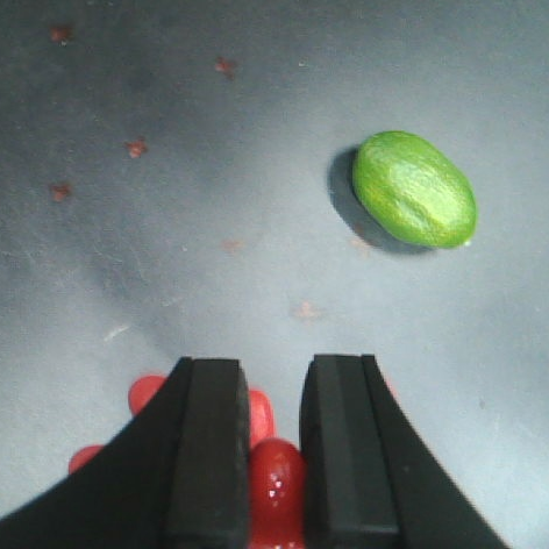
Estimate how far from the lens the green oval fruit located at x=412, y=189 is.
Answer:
31.4 centimetres
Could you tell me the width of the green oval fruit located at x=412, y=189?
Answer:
5.1 centimetres
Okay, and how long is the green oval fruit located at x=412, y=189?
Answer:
8.1 centimetres
